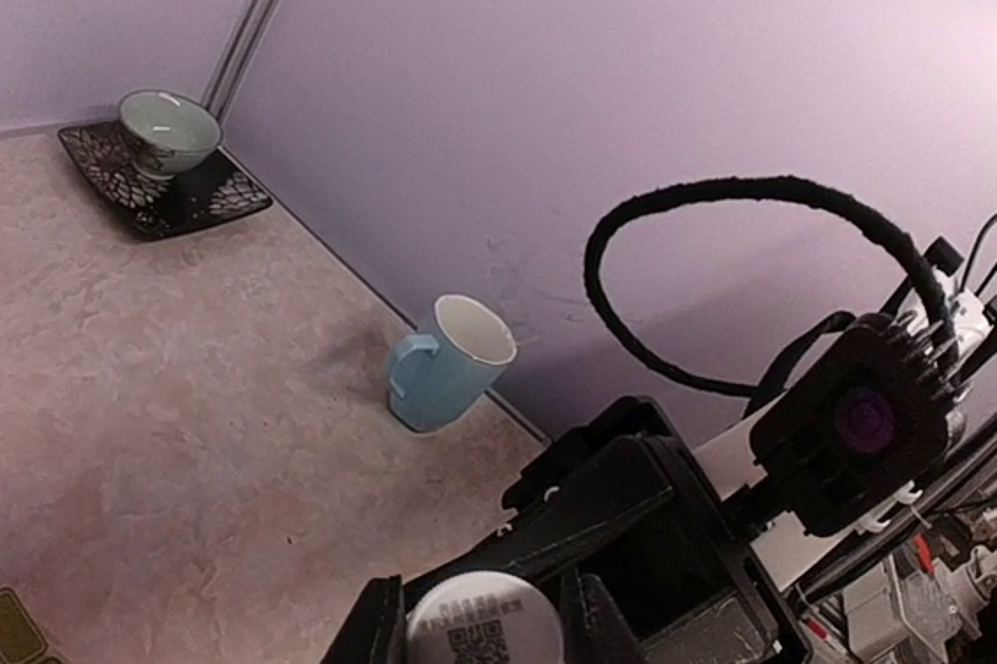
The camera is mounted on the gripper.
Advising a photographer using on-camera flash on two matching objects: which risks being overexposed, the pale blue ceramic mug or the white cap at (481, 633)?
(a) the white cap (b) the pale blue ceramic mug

a

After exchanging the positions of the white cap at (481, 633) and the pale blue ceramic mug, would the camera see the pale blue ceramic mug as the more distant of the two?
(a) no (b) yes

a

